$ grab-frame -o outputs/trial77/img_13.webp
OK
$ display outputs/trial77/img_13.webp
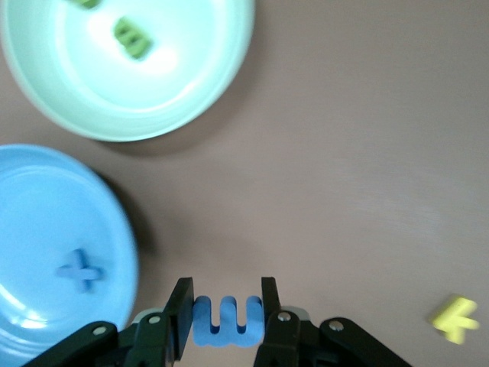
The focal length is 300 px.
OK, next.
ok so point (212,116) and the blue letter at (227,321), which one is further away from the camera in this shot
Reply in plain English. It's point (212,116).
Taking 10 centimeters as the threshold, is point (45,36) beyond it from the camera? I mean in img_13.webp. yes
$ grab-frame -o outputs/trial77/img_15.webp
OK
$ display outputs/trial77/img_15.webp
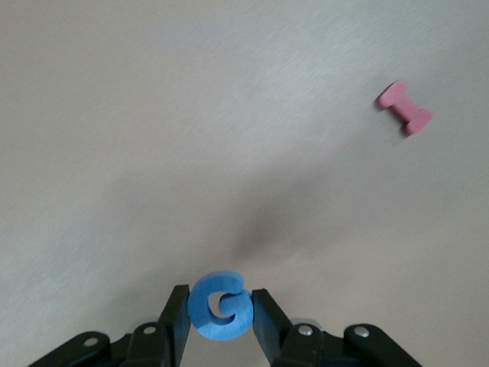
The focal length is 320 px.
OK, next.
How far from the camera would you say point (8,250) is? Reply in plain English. The camera is 19.3 centimeters from point (8,250).
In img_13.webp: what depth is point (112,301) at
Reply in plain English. That's 25.7 centimeters.
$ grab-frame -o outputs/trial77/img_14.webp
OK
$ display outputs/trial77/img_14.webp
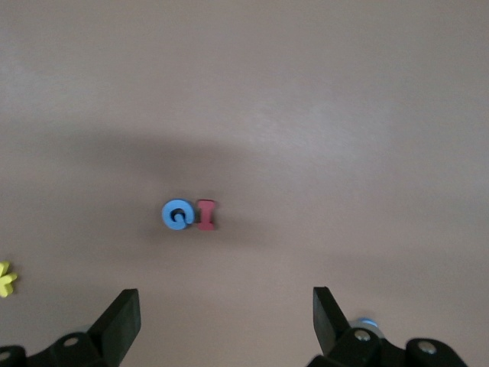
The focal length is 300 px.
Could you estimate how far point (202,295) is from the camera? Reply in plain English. The depth is 32.4 centimeters.
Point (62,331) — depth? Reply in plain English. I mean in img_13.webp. Maybe 26.5 centimeters.
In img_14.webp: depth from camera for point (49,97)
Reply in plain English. 28.7 centimeters or so.
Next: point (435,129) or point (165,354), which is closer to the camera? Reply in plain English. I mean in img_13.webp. That would be point (165,354).
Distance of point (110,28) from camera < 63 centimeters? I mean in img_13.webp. yes
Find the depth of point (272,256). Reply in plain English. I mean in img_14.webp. That's 32.0 centimeters.
